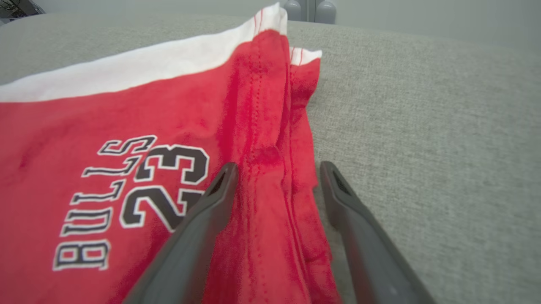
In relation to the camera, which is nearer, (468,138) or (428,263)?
(428,263)

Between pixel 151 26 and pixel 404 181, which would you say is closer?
pixel 404 181

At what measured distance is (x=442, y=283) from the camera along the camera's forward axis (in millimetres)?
71

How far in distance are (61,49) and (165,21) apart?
10.2cm

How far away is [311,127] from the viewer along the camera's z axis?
110 millimetres

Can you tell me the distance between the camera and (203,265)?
0.067 meters

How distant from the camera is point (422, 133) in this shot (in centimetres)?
10.3

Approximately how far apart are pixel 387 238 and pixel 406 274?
1.2cm

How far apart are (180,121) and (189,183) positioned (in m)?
0.035

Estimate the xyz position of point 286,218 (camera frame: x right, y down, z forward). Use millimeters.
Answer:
(6, 26, 81)

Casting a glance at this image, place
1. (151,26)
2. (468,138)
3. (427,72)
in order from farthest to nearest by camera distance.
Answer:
(151,26), (427,72), (468,138)

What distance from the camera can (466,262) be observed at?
74 millimetres

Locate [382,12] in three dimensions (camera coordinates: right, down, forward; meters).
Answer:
(0.210, -0.261, 0.381)

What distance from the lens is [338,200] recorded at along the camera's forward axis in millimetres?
80

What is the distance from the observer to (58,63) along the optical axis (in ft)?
0.569

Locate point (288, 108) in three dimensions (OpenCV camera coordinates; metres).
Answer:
(0.010, -0.022, 0.106)

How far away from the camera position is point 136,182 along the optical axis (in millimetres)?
89

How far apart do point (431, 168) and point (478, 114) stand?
0.049m

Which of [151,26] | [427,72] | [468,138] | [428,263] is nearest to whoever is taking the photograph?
[428,263]

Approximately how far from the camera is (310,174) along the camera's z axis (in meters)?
0.096

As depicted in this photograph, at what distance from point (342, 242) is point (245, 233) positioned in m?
0.038

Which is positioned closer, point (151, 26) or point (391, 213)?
point (391, 213)

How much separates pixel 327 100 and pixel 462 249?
89 millimetres
